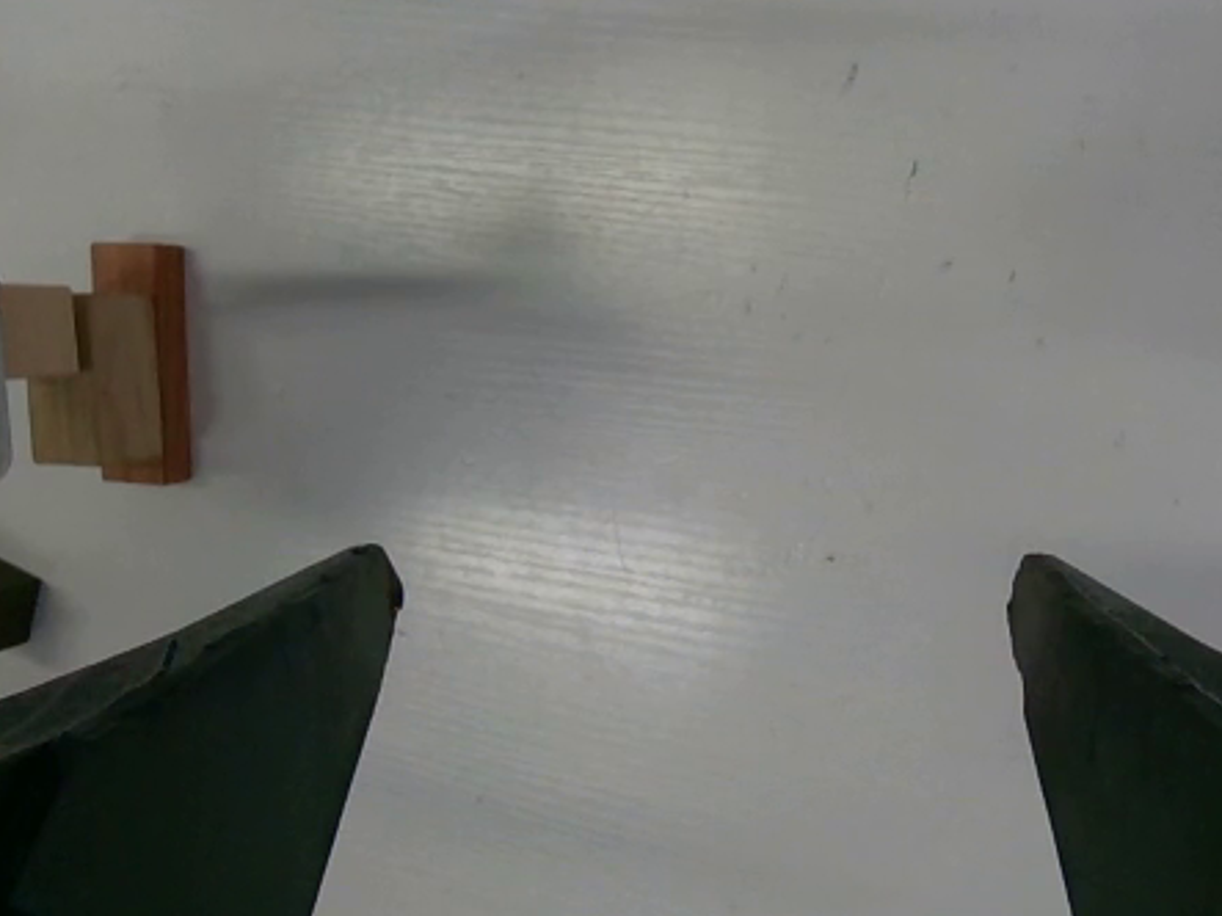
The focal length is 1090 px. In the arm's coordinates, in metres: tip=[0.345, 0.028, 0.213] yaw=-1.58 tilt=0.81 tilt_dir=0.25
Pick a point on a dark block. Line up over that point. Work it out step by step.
Dark block: pixel (1, 597)
Going straight down, the gripper lands at: (894, 436)
Gap right in the image ~ -0.350 m
Gap up in the image ~ -0.071 m
Image right, in the arm's axes = (cos(yaw), sin(yaw)) = (cos(-1.58), sin(-1.58)) = (-0.009, -1.000)
Image up, in the arm's axes = (-sin(yaw), cos(yaw)) = (1.000, -0.009)
Move = gap right * image right + gap up * image up = -0.350 * (-0.009, -1.000) + (-0.071) * (1.000, -0.009) = (-0.068, 0.351) m
New position = tip + move = (0.345, 0.028) + (-0.068, 0.351) = (0.277, 0.379) m
Length of the move = sqrt((-0.068)**2 + 0.351**2) = 0.358 m
Already lined up (within 0.02 m)? 0.358 >= 0.02, so no
